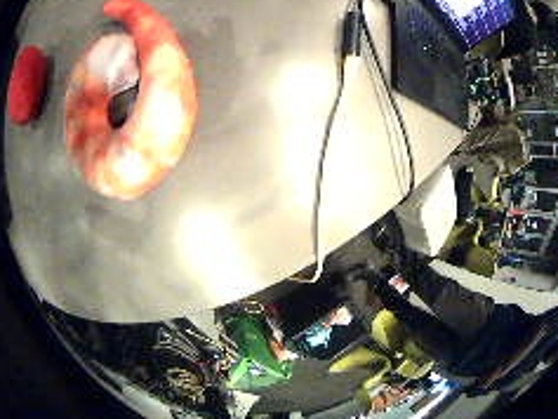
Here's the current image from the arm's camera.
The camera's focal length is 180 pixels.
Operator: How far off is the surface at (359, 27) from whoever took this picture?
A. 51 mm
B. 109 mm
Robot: B
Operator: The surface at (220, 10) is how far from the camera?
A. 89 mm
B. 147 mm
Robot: A
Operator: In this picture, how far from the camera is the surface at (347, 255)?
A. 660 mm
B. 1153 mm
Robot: B
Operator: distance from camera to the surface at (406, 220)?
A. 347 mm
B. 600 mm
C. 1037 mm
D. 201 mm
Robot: C
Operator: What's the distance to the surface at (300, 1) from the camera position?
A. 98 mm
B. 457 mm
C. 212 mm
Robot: A
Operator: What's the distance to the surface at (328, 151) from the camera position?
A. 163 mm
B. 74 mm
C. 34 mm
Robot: A
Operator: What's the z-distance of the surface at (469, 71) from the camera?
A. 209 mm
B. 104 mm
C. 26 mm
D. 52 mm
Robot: A
